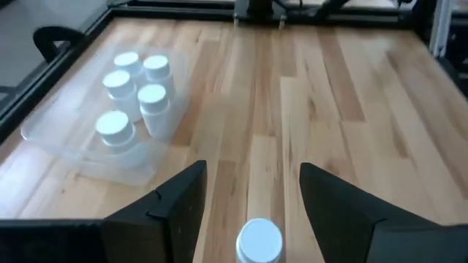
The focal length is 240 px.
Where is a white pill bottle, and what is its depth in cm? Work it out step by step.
Location: (259, 242)
Opposite edges: (236, 240), (281, 240)
Size in the image = 281 - 236 = 45 px
Real size ≈ 3.8 cm
Distance = focal length · real size / size in the image = 240 · 3.8 / 45 = 20.3 cm
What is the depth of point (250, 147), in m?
0.35
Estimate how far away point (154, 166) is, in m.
0.33
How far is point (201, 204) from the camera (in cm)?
9.4
